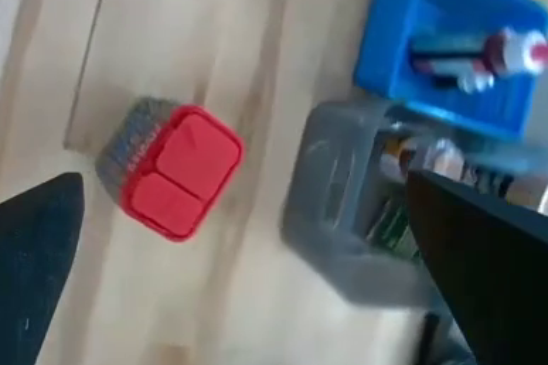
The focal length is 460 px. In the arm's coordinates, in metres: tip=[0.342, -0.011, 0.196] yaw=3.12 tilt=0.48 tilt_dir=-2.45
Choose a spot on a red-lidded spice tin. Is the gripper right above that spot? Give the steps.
Red-lidded spice tin: pixel (174, 169)
Where the gripper would land: (113, 130)
Offset right in the picture ≈ 0.017 m
Offset up in the picture ≈ -0.015 m
Picture right, in the arm's axes = (cos(yaw), sin(yaw)) = (cos(3.12), sin(3.12)) = (-1.000, 0.022)
Picture up, in the arm's axes = (-sin(yaw), cos(yaw)) = (-0.022, -1.000)
Move = offset right × picture right + offset up × picture up = 0.017 × (-1.000, 0.022) + (-0.015) × (-0.022, -1.000) = (-0.017, 0.015) m
Goal = tip + move = (0.342, -0.011) + (-0.017, 0.015) = (0.325, 0.004) m
Distance to move = √((-0.017)² + 0.015²) = 0.023 m
Lined up (within 0.02 m)? 0.023 ≥ 0.02, so no
